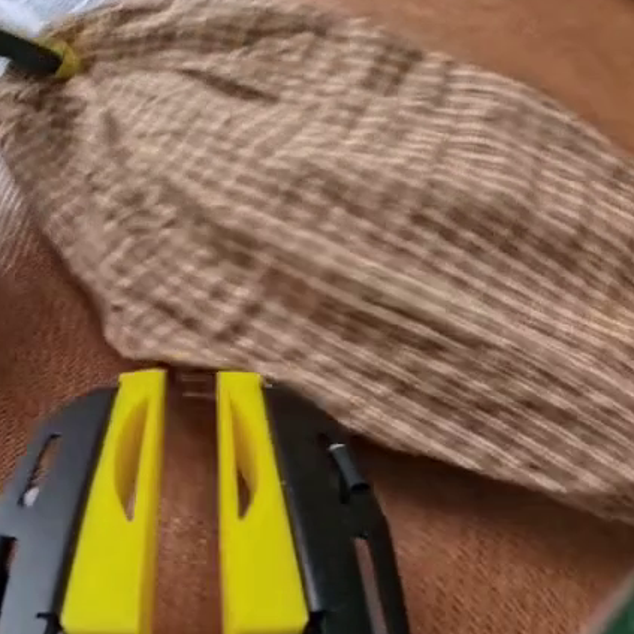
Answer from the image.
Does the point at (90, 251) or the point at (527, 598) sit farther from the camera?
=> point at (90, 251)
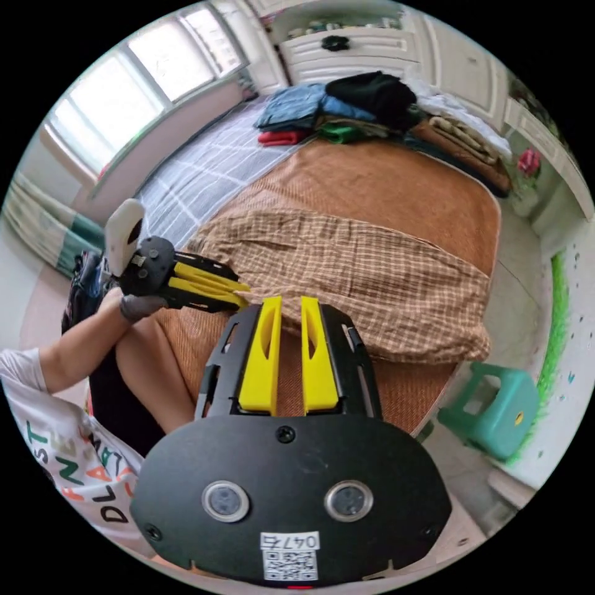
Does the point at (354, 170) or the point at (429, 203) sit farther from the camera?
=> point at (354, 170)
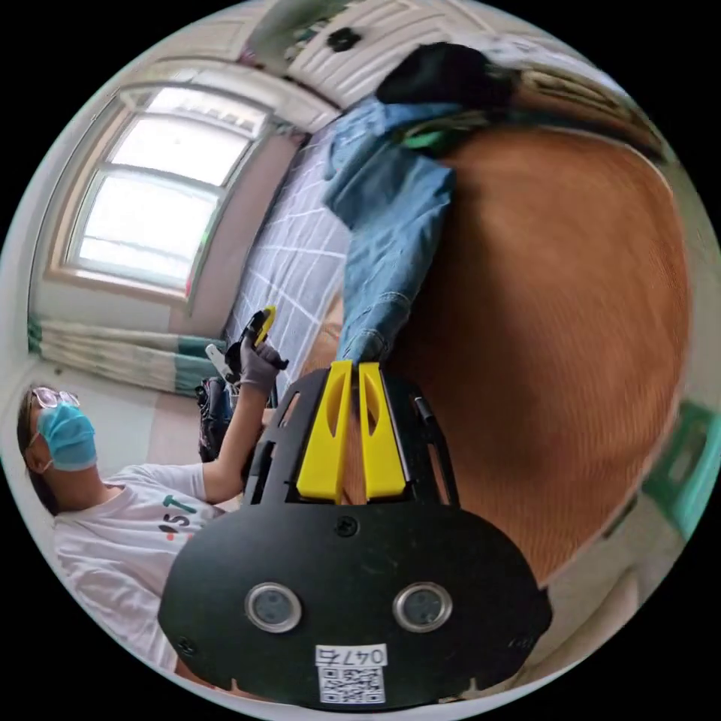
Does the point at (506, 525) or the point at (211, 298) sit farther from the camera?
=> point at (211, 298)
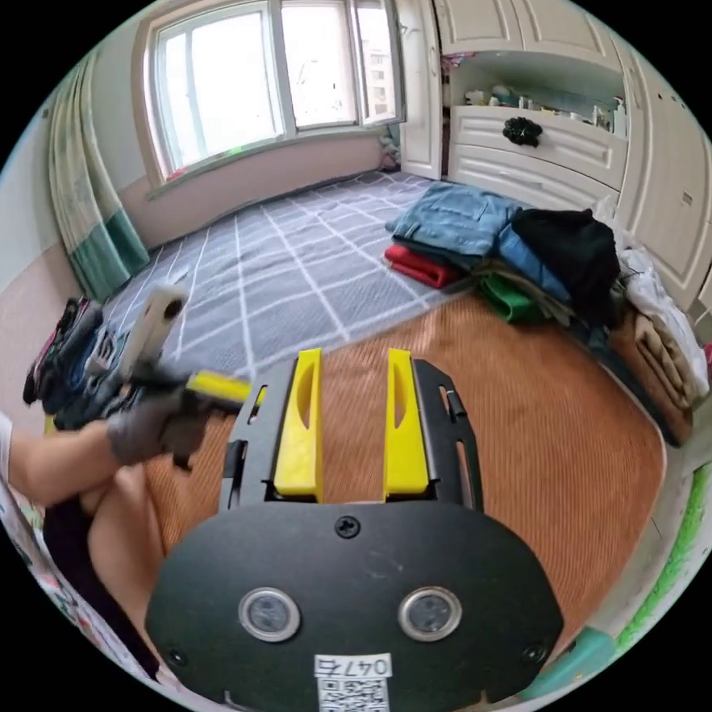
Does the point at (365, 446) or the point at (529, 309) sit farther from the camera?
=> point at (529, 309)
